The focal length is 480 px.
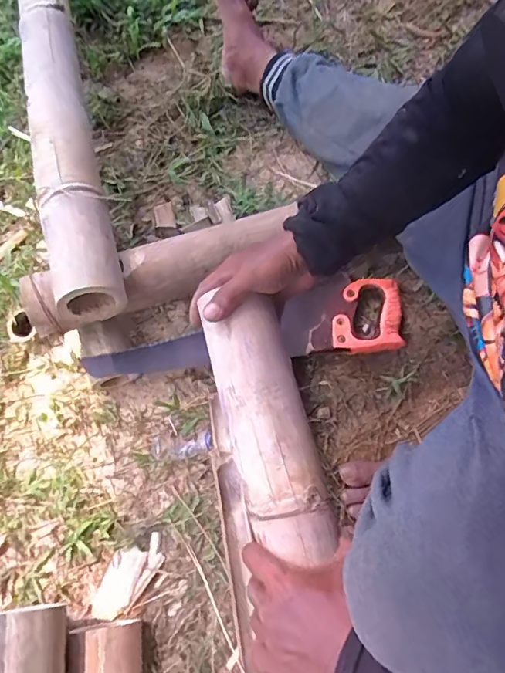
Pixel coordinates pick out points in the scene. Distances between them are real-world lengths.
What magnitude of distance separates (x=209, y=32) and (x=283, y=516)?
0.99 meters

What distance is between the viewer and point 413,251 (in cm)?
63.3

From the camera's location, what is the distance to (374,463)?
637 millimetres

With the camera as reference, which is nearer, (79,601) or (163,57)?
(79,601)

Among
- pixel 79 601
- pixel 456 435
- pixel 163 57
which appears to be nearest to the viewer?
pixel 456 435

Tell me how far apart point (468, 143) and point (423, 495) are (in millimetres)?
320

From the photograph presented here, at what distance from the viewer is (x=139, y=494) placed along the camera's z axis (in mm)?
667

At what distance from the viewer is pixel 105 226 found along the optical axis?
0.60 meters

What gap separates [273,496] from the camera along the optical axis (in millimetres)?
449

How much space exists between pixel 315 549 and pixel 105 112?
0.87m

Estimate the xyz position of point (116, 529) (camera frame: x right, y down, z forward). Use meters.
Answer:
(-0.183, 0.259, 0.648)

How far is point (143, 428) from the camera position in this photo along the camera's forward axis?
69.7 centimetres

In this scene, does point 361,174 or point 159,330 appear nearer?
point 361,174

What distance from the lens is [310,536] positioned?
0.44m

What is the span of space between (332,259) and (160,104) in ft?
2.06

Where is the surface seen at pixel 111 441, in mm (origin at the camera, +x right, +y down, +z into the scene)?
(-203, 151, 695)

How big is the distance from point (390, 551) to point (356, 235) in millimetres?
295

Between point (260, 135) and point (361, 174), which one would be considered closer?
point (361, 174)

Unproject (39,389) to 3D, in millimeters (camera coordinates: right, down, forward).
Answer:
(-320, 80, 725)

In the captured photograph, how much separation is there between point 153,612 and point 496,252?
23.02 inches

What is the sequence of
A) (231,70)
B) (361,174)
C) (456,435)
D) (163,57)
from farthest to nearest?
(163,57) > (231,70) > (361,174) > (456,435)

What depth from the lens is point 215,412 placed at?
0.68 m

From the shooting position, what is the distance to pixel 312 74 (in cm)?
77.4
